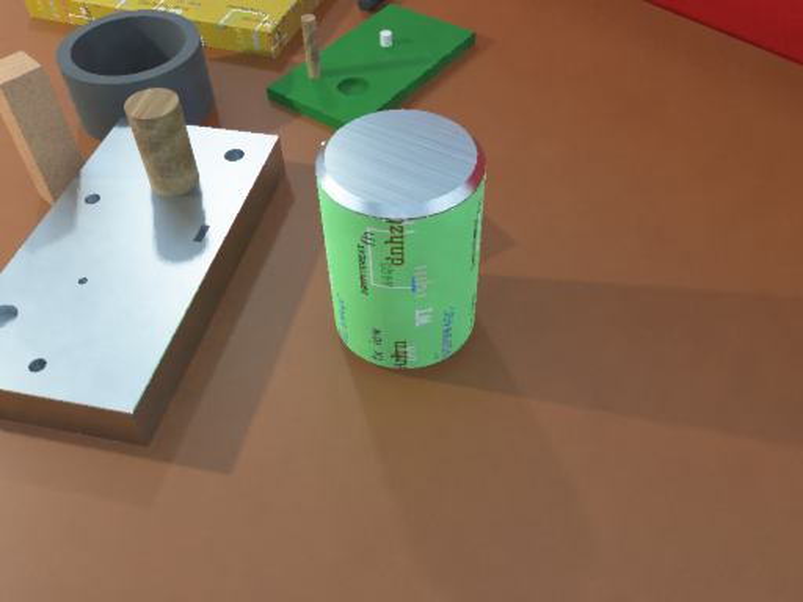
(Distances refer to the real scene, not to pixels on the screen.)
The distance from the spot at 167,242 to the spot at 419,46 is 0.27 m.
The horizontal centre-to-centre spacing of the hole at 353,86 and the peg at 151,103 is 0.16 m.
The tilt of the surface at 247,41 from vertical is 0 deg.
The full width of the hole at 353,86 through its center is 0.02 m.
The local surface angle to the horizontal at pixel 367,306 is 90 deg.
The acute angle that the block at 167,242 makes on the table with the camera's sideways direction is 78 deg.
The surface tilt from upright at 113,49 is 0 deg.
